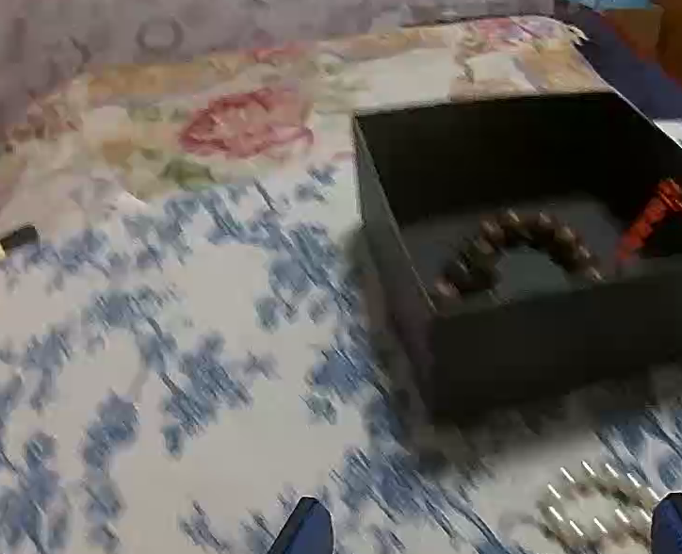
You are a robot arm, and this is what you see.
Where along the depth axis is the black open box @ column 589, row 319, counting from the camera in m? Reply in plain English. It's 0.164 meters away.
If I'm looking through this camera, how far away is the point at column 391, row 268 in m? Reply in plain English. Estimated at 0.205 meters.
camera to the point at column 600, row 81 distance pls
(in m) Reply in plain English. Close to 1.045 meters.
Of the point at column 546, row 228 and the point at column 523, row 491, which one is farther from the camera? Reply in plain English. The point at column 546, row 228, it's more distant.
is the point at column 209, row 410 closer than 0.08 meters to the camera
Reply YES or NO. NO.
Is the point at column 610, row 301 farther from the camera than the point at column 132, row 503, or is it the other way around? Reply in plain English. The point at column 132, row 503 sits farther back.
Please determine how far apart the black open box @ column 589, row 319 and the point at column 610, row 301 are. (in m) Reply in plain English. Approximately 0.009 meters.
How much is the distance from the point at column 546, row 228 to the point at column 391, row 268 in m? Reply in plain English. The distance is about 0.084 meters.
